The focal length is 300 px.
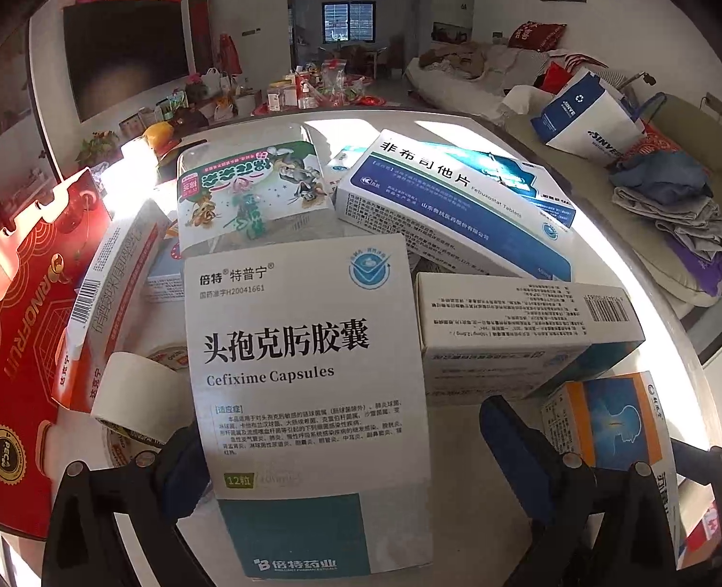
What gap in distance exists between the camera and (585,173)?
0.651 metres

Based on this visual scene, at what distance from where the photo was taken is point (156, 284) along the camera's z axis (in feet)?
0.524

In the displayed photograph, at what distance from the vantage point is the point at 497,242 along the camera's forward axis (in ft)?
0.421

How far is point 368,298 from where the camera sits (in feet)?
0.289

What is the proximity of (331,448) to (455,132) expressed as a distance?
0.512 meters

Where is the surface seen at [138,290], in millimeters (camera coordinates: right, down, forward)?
(-141, -5, 148)

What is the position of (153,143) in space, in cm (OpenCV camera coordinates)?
(-38.8, -29.2, 39.9)

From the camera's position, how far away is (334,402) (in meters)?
0.080

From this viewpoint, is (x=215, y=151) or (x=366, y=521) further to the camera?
(x=215, y=151)

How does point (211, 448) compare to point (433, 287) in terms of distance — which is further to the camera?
point (433, 287)

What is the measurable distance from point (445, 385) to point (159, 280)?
0.178 metres

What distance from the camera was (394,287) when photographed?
9.0 cm

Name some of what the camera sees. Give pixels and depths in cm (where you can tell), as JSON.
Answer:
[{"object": "blue Febuxostat box", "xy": [455, 206], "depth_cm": 13.3}, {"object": "green cartoon box", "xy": [249, 191], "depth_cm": 10.9}, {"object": "red carton", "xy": [24, 326]}]

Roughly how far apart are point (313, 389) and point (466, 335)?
0.049 m

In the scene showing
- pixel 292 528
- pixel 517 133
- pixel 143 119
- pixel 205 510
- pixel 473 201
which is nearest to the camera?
pixel 292 528

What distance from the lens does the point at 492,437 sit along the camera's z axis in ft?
0.294

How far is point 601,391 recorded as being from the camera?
4.00 inches

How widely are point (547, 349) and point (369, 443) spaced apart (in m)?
0.068
